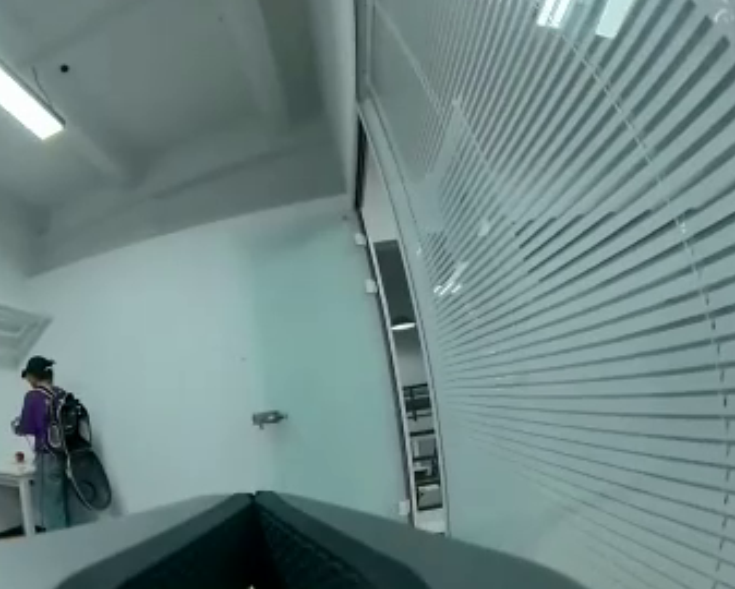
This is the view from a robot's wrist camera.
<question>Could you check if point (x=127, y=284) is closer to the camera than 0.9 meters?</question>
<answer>no</answer>
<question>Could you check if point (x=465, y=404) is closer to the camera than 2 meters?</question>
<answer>yes</answer>
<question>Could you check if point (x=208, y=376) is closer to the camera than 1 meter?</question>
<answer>no</answer>
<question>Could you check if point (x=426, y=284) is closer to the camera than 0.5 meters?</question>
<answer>no</answer>
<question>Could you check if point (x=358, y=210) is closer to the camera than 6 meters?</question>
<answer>yes</answer>
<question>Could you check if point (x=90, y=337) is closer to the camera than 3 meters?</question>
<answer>yes</answer>
